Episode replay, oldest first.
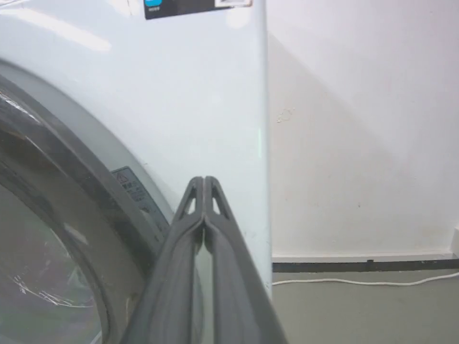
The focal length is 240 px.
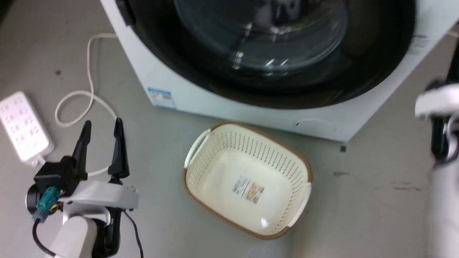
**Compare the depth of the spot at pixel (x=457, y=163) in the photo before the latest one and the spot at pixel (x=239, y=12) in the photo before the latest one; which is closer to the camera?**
The spot at pixel (x=239, y=12) in the photo before the latest one.

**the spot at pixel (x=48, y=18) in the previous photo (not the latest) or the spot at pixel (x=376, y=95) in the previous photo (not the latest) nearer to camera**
The spot at pixel (x=48, y=18) in the previous photo (not the latest).

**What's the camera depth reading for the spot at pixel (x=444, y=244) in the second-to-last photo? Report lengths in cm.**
80.4 cm.

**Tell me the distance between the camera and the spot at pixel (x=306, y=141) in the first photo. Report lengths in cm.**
71.3 cm.

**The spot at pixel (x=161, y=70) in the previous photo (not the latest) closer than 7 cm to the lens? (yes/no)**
No.

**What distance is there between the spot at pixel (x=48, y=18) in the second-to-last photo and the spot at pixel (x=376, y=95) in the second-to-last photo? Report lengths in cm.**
74.5 cm.

